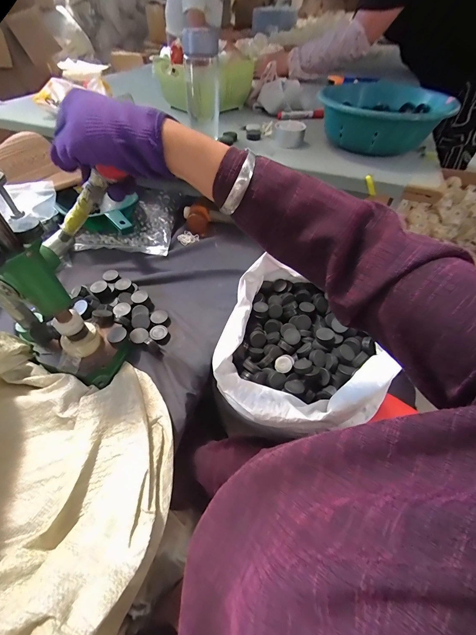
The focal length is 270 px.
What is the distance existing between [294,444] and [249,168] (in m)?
0.271

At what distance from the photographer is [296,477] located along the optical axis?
0.862ft

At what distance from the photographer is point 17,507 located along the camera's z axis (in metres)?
0.323

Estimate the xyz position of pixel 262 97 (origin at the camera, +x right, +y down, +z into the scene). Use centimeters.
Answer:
(6.9, -63.1, 77.7)

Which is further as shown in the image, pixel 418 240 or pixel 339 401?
pixel 339 401

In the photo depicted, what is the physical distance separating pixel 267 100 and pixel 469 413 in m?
0.885

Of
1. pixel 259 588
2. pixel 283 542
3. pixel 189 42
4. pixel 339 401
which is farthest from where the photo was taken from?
pixel 189 42

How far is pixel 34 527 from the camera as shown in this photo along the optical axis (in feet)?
1.023

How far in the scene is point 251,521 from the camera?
0.903 feet

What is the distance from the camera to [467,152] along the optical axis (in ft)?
3.610

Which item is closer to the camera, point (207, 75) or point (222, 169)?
point (222, 169)

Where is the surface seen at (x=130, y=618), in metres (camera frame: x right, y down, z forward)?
(-0.243, 0.676, 0.585)

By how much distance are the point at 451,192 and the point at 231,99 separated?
103.7cm

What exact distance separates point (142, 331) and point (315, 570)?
15.93 inches

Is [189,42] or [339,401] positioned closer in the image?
[339,401]

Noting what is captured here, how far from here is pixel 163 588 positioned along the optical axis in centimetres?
63.5

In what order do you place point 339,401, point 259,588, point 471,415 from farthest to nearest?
point 339,401 > point 259,588 > point 471,415

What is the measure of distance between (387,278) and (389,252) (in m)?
0.023

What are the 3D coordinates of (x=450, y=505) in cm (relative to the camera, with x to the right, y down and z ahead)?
(12.3, 11.0, 16.1)

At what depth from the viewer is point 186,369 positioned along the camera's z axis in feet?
1.482

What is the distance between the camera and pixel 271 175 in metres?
0.237

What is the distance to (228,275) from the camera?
585 mm

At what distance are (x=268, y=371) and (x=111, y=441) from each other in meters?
0.272
